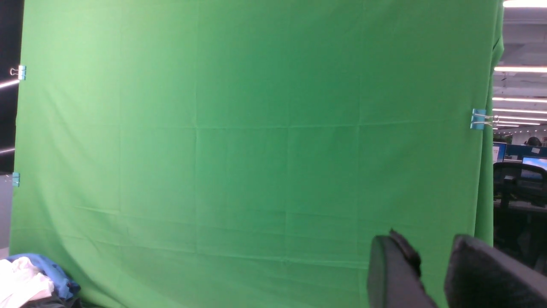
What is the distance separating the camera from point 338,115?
677 millimetres

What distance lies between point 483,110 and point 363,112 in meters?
0.18

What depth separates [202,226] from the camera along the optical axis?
0.78 m

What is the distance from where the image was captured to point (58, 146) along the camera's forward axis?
90.4 centimetres

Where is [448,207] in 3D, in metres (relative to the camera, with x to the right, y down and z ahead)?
(0.264, 0.074, 0.618)

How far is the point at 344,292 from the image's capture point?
2.248 feet

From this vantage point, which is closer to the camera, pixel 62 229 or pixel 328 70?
pixel 328 70

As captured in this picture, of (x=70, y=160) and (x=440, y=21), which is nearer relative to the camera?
(x=440, y=21)

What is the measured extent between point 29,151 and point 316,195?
2.339 ft

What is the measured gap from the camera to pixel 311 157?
2.284 feet

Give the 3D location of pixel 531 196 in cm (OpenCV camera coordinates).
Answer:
(133.0, 18.9, 207.2)

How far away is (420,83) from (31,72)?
878 millimetres

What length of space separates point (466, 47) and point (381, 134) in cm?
18.3

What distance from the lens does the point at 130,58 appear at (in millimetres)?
823

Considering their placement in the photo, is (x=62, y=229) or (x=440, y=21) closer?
(x=440, y=21)

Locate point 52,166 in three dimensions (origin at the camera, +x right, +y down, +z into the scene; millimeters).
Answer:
(-534, 13, 910)

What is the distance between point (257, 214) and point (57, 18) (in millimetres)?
654

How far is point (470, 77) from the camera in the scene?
0.60 meters

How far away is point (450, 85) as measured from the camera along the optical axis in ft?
2.01

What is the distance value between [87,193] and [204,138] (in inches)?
12.63

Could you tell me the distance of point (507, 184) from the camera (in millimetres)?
2018
